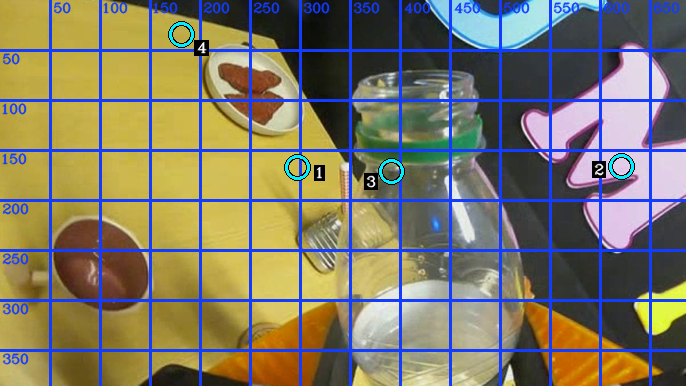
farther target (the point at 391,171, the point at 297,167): The point at 297,167
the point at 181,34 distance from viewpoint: 0.61 m
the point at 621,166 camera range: 0.52 m
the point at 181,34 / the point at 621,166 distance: 0.87 m
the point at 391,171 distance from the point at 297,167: 0.56 m
